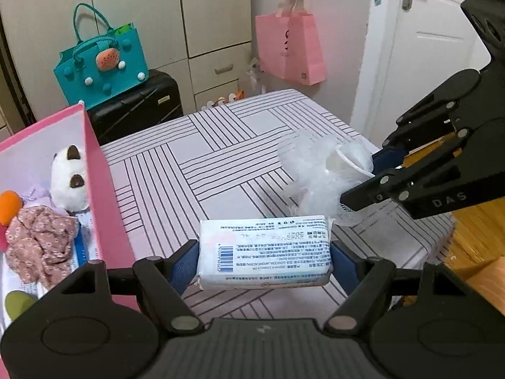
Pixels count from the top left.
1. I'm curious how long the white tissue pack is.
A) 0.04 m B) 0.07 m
B
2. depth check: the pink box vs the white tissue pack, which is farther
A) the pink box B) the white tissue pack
A
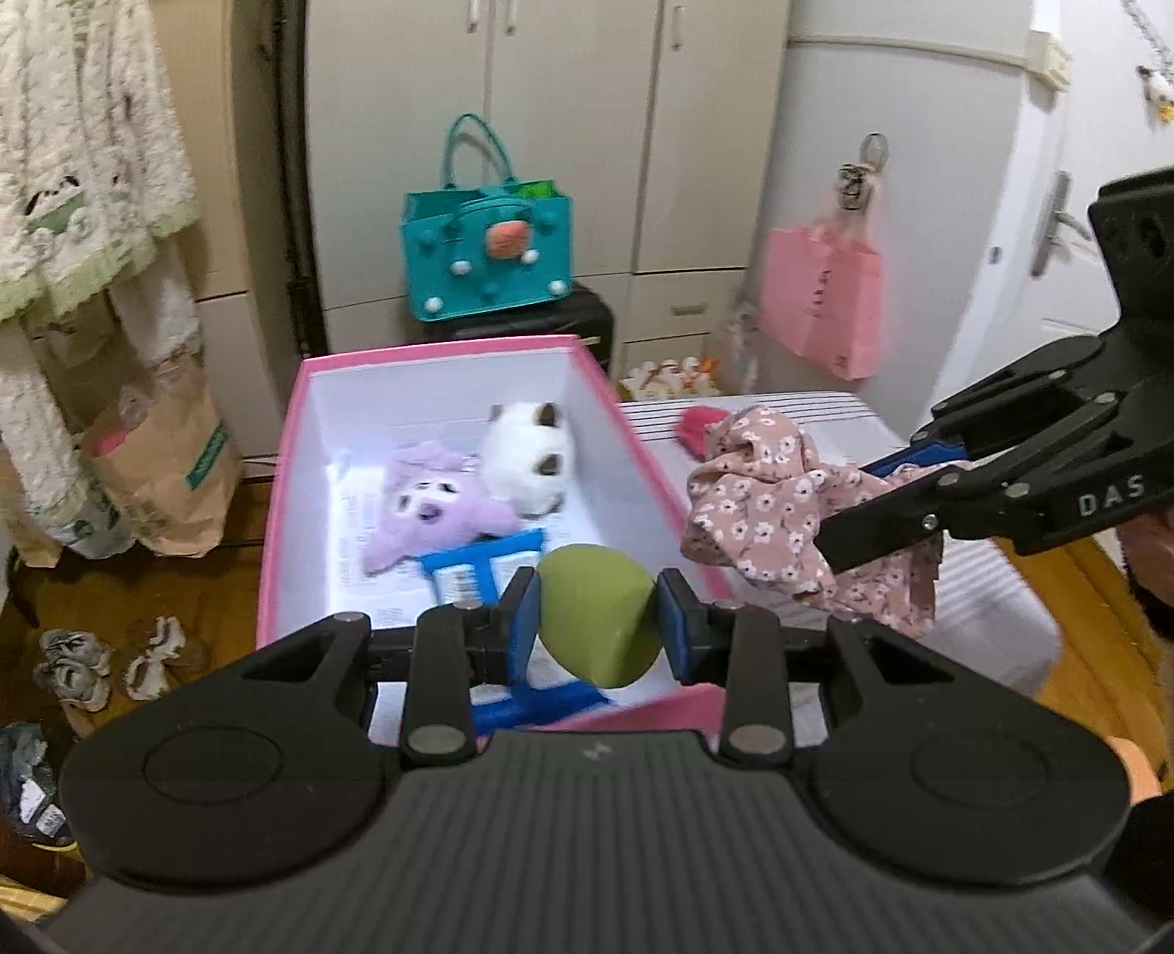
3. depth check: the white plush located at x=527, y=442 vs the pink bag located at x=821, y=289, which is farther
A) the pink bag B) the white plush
A
